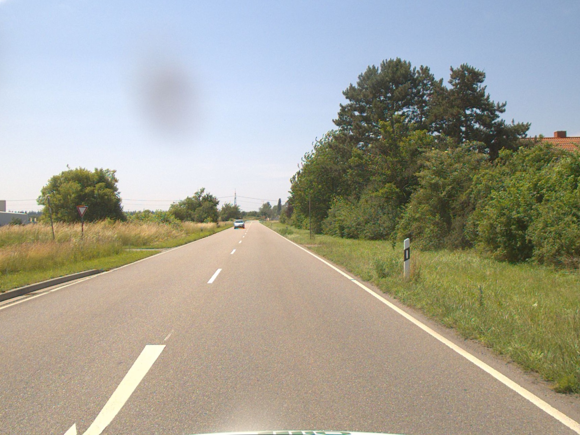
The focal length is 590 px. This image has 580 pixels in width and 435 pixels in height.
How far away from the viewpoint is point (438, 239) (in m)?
25.9

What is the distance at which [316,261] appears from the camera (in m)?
20.8

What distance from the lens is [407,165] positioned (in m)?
35.7

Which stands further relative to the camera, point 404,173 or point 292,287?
point 404,173

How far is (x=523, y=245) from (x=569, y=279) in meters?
4.15

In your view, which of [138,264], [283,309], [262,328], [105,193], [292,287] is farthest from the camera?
[105,193]

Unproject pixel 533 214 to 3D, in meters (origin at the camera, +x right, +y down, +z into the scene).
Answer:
(7.29, -0.08, 17.75)

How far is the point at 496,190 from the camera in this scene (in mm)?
18844

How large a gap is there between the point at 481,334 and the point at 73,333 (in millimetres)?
5432

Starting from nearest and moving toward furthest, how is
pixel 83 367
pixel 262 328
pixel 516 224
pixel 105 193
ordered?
pixel 83 367 → pixel 262 328 → pixel 516 224 → pixel 105 193

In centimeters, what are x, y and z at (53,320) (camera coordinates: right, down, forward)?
(-371, 155, 911)

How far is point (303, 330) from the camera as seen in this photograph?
8162mm

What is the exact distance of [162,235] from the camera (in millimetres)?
41759

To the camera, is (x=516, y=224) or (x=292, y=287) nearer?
(x=292, y=287)

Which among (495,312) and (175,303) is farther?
(175,303)

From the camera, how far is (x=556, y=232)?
16.0 metres

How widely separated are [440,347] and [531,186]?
13.0m

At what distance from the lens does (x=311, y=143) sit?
65578 mm

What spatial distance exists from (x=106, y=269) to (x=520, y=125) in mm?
25939

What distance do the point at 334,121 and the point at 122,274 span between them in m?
40.2

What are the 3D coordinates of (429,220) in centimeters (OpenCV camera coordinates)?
(622, 14, 2624)

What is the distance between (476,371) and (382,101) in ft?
162

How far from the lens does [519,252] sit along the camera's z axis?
18.1 metres
